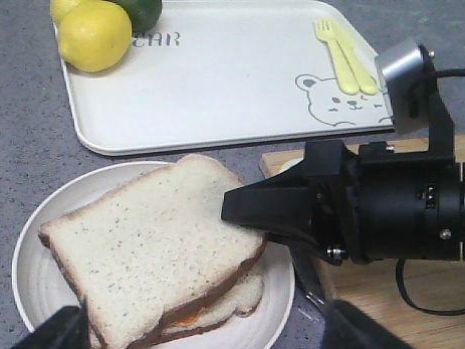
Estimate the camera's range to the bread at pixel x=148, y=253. Estimated at 32.3 centimetres.
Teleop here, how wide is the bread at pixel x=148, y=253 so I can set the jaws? Around 10.8 centimetres, I'd say.
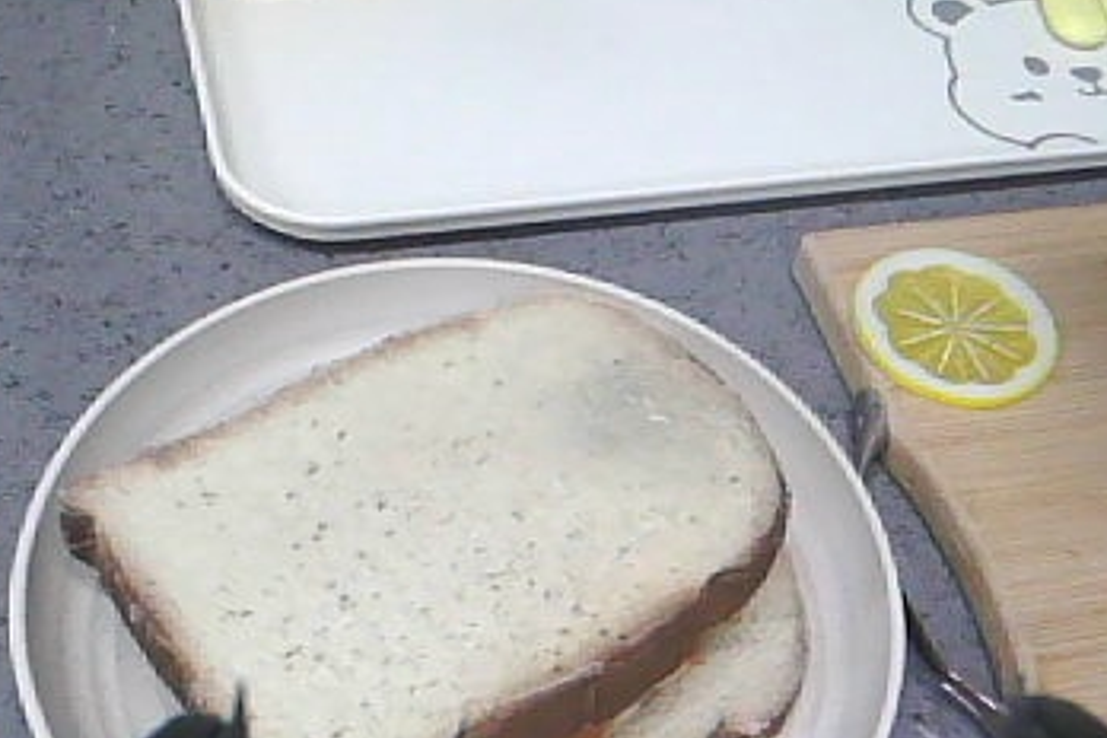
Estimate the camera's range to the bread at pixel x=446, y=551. Estimated at 32.7 centimetres.
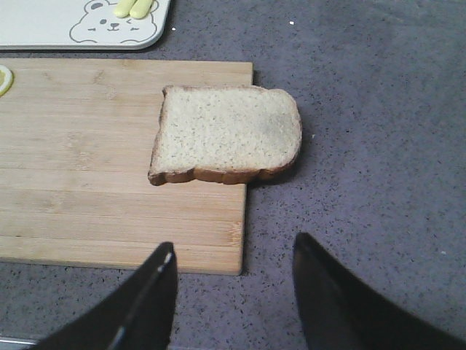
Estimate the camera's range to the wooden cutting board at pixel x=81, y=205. Estimated at 32.2 centimetres.
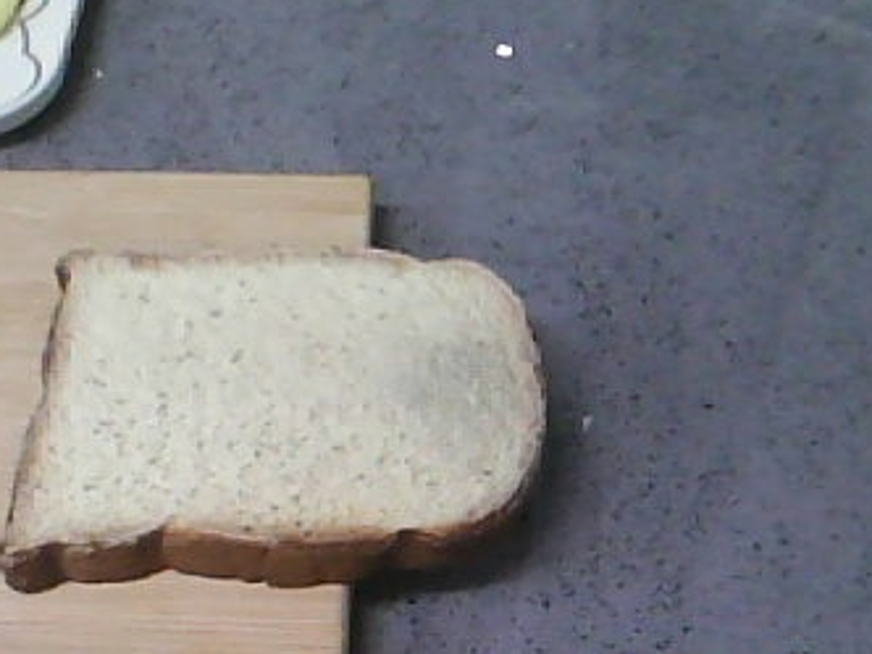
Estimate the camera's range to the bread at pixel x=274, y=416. Estimated at 34.3 centimetres.
